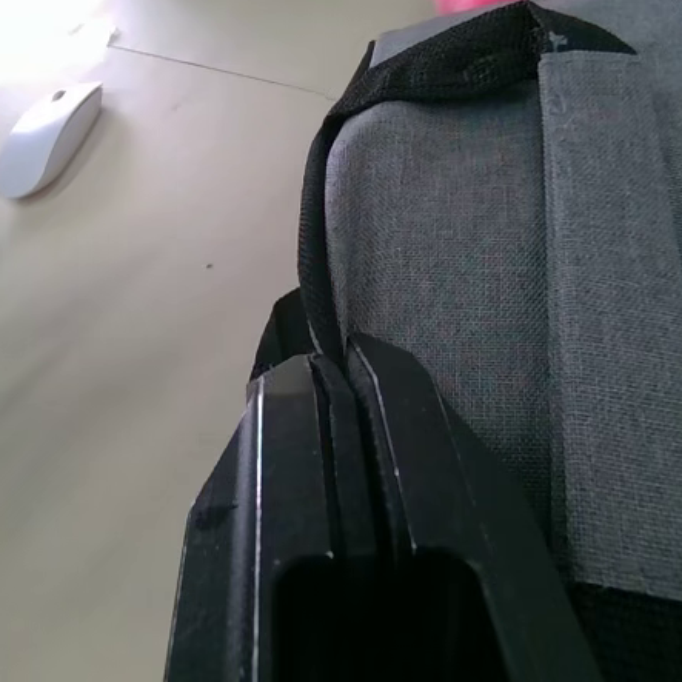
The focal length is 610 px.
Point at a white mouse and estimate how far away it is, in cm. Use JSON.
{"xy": [51, 131], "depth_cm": 41.3}
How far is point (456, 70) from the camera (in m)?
0.127
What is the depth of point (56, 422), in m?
0.266
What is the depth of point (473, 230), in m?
0.112
